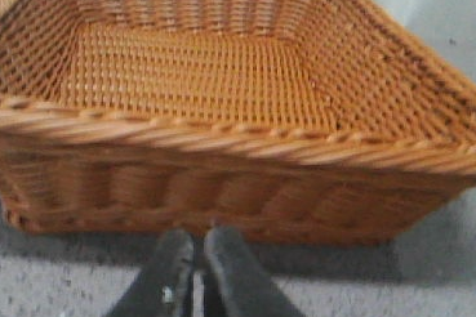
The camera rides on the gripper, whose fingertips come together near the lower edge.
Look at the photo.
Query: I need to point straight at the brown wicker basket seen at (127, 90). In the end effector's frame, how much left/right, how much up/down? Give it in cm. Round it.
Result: Left by 4 centimetres and down by 5 centimetres.
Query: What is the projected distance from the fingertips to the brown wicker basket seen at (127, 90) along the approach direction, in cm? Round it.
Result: 28 centimetres.
